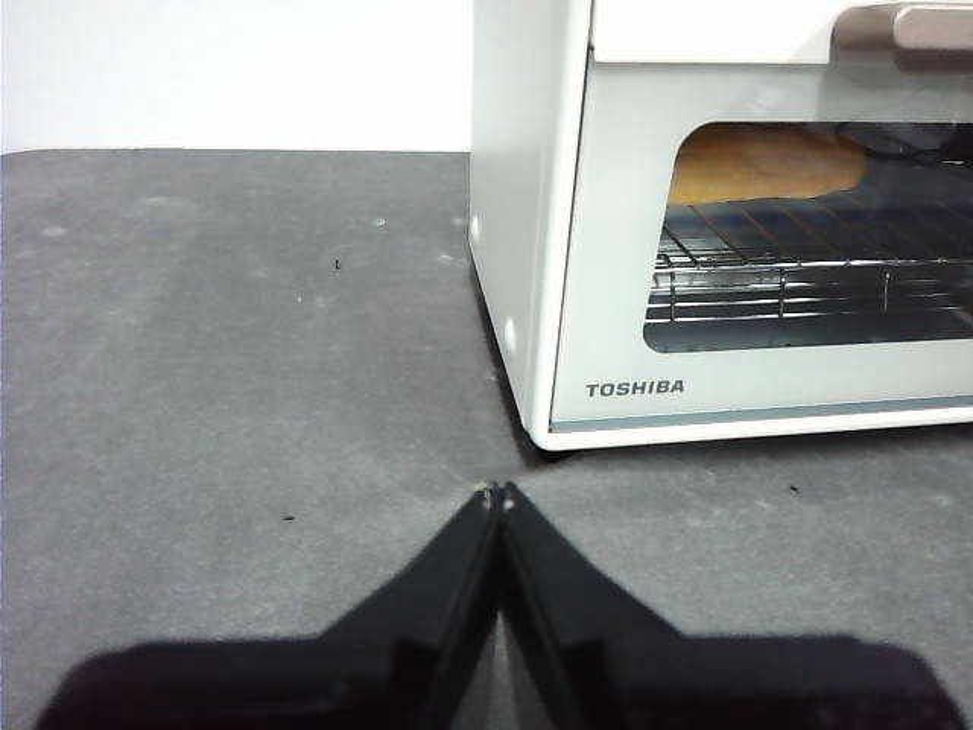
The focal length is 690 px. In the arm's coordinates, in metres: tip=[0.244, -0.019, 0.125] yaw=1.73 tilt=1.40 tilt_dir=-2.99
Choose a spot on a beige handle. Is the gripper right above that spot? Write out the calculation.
Beige handle: at (928, 37)
Where the gripper would land: below the image
Offset right in the image: about 0.110 m
Offset up in the image: about 0.112 m
Image right, in the arm's axes = (cos(yaw), sin(yaw)) = (cos(1.73), sin(1.73)) = (-0.159, 0.987)
Image up, in the arm's axes = (-sin(yaw), cos(yaw)) = (-0.987, -0.159)
Move = offset right * image right + offset up * image up = 0.110 * (-0.159, 0.987) + 0.112 * (-0.987, -0.159) = (-0.128, 0.091) m
Goal = tip + move = (0.244, -0.019) + (-0.128, 0.091) = (0.116, 0.072) m
Distance to move = sqrt((-0.128)^2 + 0.091^2) = 0.157 m
Lined up (within 0.02 m)? 0.157 >= 0.02, so no
